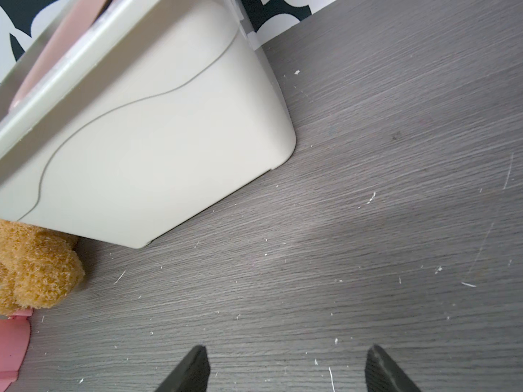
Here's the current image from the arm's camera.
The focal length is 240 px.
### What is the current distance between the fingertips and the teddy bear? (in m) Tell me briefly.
It measures 0.441 m.

